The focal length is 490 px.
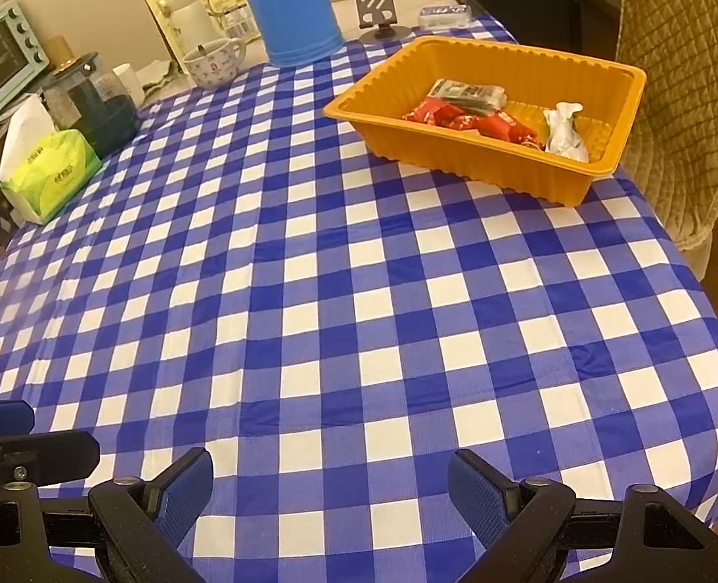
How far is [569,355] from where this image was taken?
0.999 feet

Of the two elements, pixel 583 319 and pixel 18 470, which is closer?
pixel 18 470

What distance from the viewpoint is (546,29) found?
105.1cm

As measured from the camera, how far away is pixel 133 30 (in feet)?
4.281

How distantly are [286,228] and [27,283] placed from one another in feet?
1.199

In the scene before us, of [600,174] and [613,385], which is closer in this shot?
[613,385]

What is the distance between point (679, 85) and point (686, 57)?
0.062 metres

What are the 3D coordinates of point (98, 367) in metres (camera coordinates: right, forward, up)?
(-0.234, 0.395, -0.065)

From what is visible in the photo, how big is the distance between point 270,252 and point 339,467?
8.48 inches

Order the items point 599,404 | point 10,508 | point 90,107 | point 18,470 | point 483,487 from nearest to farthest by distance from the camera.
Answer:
point 10,508 < point 483,487 < point 18,470 < point 599,404 < point 90,107

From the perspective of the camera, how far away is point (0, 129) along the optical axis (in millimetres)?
996

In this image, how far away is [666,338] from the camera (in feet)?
0.965

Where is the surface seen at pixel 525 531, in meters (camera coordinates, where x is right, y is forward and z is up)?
(0.028, 0.071, -0.039)

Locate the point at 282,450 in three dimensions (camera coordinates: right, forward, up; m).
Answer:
(-0.049, 0.305, -0.103)

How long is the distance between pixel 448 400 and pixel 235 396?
15.0 centimetres

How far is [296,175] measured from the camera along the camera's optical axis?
0.510 m

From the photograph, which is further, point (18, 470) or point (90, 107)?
point (90, 107)

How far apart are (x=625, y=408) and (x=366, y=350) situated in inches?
7.16

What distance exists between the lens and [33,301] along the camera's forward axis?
49.7 cm

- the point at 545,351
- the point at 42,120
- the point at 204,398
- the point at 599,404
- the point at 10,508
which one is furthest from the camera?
the point at 42,120

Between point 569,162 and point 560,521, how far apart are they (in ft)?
1.044

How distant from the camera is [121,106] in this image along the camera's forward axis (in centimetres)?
68.6

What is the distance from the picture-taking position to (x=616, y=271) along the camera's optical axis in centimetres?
34.1
